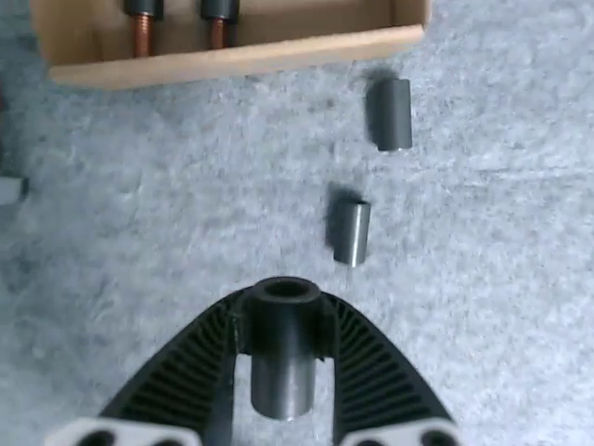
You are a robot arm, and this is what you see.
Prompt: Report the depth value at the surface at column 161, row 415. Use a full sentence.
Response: The surface at column 161, row 415 appears at a camera distance of 76 millimetres.

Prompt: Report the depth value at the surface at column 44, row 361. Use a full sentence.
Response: The surface at column 44, row 361 appears at a camera distance of 256 millimetres.

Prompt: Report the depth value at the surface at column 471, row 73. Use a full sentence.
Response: The surface at column 471, row 73 appears at a camera distance of 213 millimetres.

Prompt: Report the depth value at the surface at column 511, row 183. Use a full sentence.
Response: The surface at column 511, row 183 appears at a camera distance of 228 millimetres.

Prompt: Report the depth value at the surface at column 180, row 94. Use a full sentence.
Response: The surface at column 180, row 94 appears at a camera distance of 217 millimetres.

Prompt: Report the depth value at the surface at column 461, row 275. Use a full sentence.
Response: The surface at column 461, row 275 appears at a camera distance of 241 millimetres.

